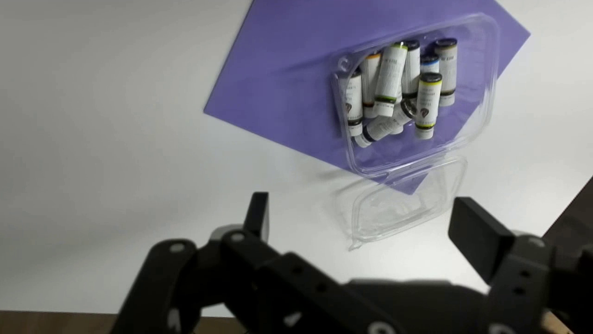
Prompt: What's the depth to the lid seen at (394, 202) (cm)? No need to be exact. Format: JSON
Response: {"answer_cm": 51}

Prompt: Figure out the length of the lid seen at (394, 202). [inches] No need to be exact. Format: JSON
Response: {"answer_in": 8}

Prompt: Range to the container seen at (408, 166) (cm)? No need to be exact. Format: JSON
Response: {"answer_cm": 48}

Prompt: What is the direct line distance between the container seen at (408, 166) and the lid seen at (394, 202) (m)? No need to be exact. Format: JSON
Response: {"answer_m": 0.06}

